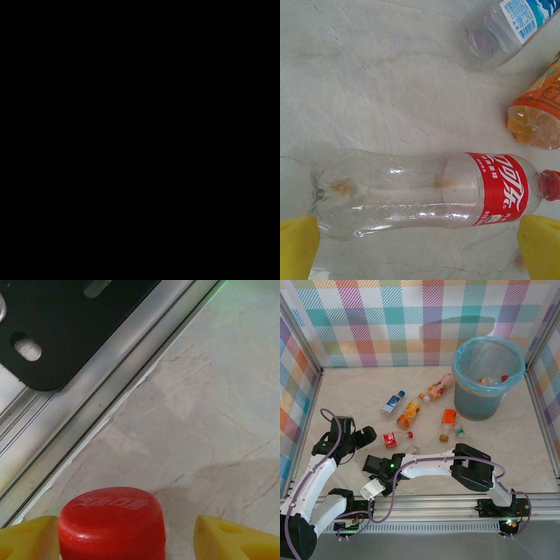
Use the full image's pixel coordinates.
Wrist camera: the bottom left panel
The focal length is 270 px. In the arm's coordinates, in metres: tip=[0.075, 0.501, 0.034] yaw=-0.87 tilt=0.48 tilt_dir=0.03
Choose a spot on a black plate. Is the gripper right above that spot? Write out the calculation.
Black plate: at (57, 313)
Going straight down, the gripper lands at: (127, 530)
Error right in the picture: about -0.019 m
Error up in the picture: about 0.075 m
Picture right, in the arm's axes = (cos(yaw), sin(yaw)) = (cos(-0.87), sin(-0.87)) = (0.645, -0.764)
Picture up, in the arm's axes = (-sin(yaw), cos(yaw)) = (0.764, 0.645)
Move = error right * picture right + error up * picture up = -0.019 * (0.645, -0.764) + 0.075 * (0.764, 0.645) = (0.045, 0.063) m
Goal = tip + move = (0.075, 0.501) + (0.045, 0.063) = (0.120, 0.564) m
Length of the move = sqrt(0.045^2 + 0.063^2) = 0.077 m
Lined up (within 0.02 m)? 0.077 >= 0.02, so no
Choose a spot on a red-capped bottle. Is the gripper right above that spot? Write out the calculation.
Red-capped bottle: at (111, 538)
Going straight down, the gripper lands at: (127, 530)
Error right in the picture: about -0.012 m
Error up in the picture: about 0.011 m (measured in the arm's xy plane; from this camera angle, the point appears below the landing spot)
Picture right, in the arm's axes = (cos(yaw), sin(yaw)) = (cos(-0.87), sin(-0.87)) = (0.645, -0.764)
Picture up, in the arm's axes = (-sin(yaw), cos(yaw)) = (0.764, 0.645)
Move = error right * picture right + error up * picture up = -0.012 * (0.645, -0.764) + 0.011 * (0.764, 0.645) = (0.001, 0.016) m
Goal = tip + move = (0.075, 0.501) + (0.001, 0.016) = (0.076, 0.517) m
Length of the move = sqrt(0.001^2 + 0.016^2) = 0.016 m
Lined up (within 0.02 m)? 0.016 < 0.02, so yes
